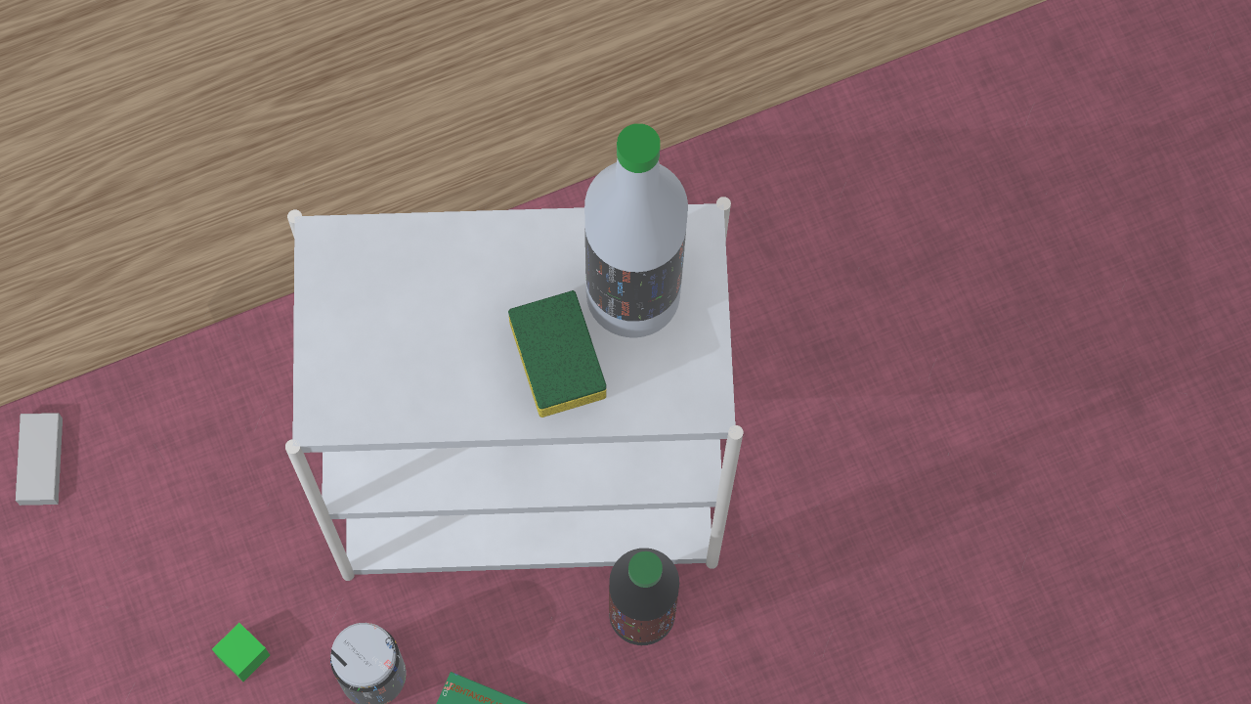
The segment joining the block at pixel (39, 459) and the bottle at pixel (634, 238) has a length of 84cm.
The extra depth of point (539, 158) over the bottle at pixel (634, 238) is 156cm.
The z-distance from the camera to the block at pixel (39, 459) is 232cm.
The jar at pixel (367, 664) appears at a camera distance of 217cm.
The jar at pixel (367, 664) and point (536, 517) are 23cm apart.
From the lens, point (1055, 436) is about 236cm away.
